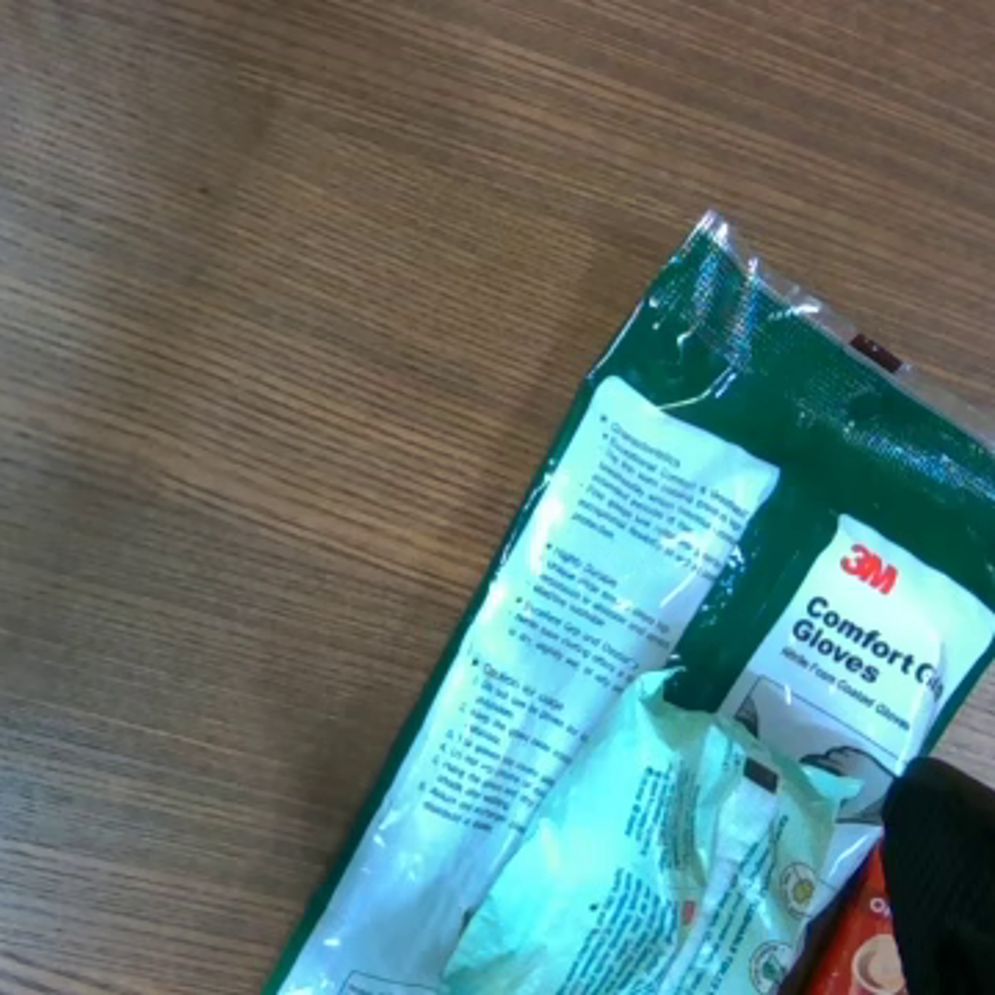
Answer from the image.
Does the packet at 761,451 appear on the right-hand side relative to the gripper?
Yep
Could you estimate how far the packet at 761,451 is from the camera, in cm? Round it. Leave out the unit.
23
